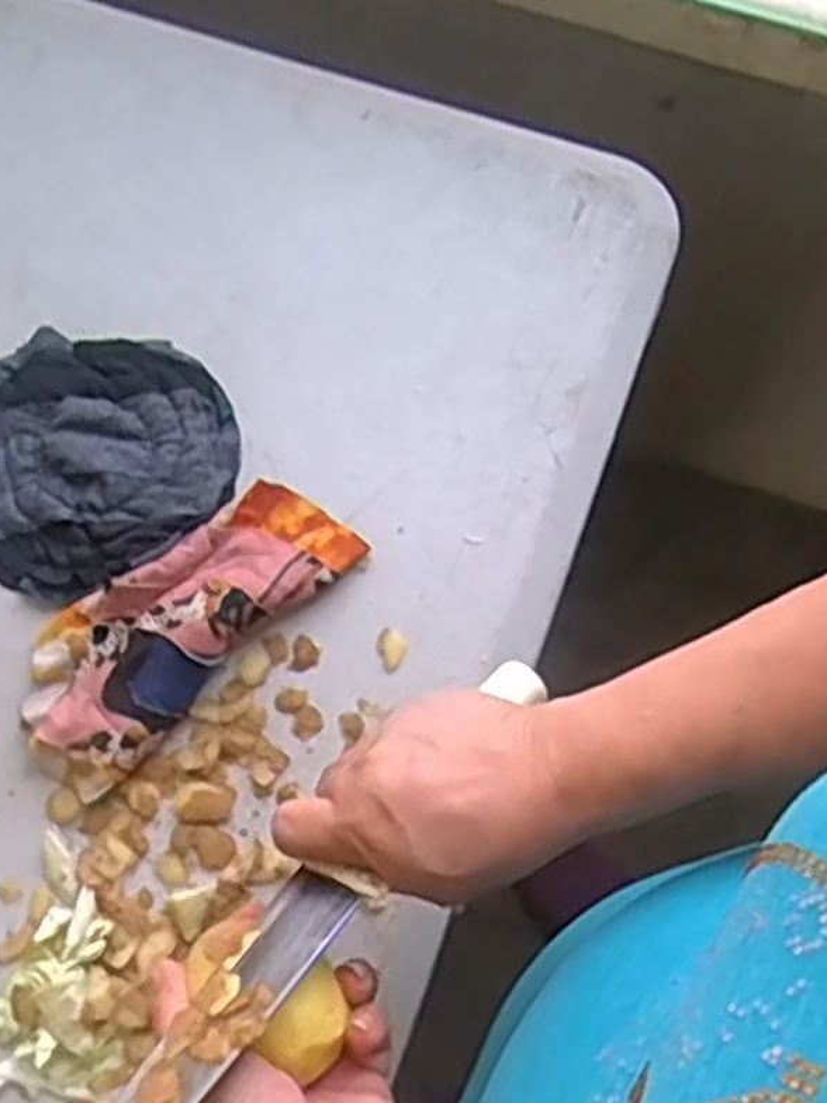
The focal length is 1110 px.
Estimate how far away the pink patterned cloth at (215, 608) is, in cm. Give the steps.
Opposite edges: (37, 743), (310, 500)
Actual span ≈ 18.0 cm
Span in the image = √((310 - 37)² + (743 - 500)²) = 365 px
Distance from the camera = focal length × actual span / span in the image = 1110 × 18.0 / 365 = 54.7 cm
